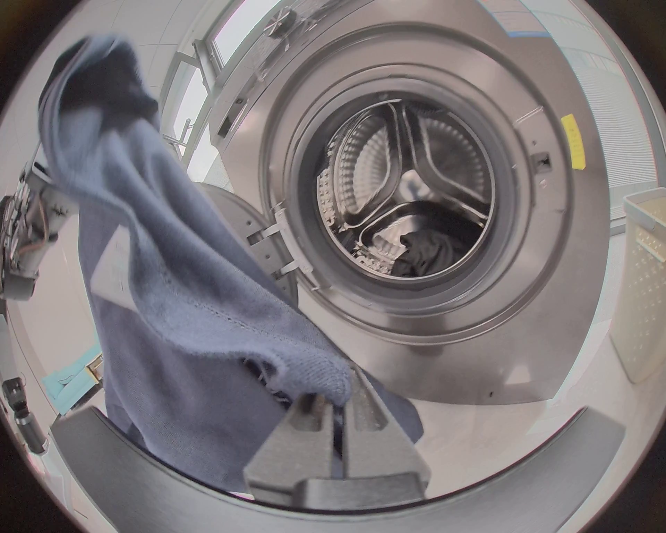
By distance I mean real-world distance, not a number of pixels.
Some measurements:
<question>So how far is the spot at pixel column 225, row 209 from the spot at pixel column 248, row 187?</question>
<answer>Around 3.4 in.</answer>
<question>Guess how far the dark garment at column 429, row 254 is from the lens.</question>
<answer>Close to 12.2 in.</answer>
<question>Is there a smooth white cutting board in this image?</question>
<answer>no</answer>
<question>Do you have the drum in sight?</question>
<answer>yes</answer>
